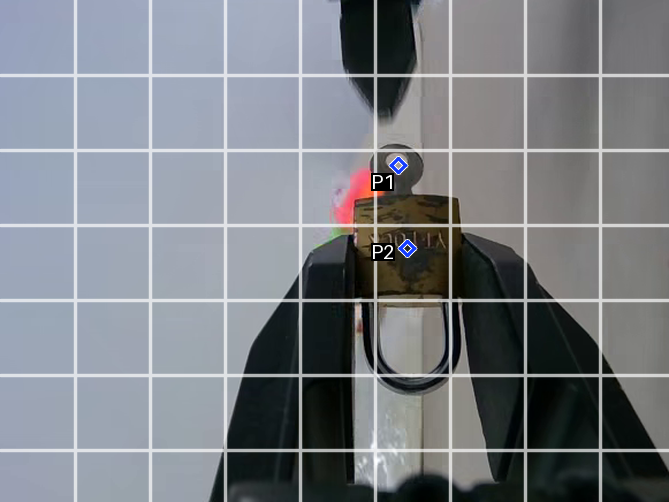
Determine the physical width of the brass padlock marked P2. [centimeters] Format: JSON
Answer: {"answer_cm": 2.2}
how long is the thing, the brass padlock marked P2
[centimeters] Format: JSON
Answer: {"answer_cm": 5.7}
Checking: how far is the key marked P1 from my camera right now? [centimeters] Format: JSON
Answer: {"answer_cm": 11.2}
